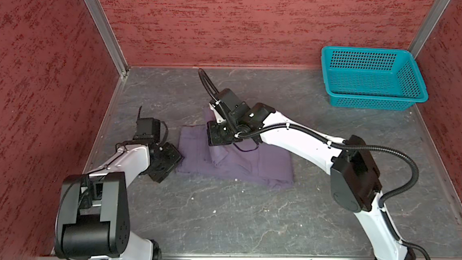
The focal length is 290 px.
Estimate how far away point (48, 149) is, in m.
0.819
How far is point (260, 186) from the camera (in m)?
0.909
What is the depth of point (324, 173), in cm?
94.4
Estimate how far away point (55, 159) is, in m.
0.846
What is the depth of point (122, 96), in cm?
115.6
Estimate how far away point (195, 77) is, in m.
1.212
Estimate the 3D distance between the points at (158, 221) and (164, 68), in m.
0.638
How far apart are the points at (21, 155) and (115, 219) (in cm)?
44.9
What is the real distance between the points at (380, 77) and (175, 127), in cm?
84.3
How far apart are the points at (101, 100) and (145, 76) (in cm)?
19.5
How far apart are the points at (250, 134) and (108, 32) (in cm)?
78.2
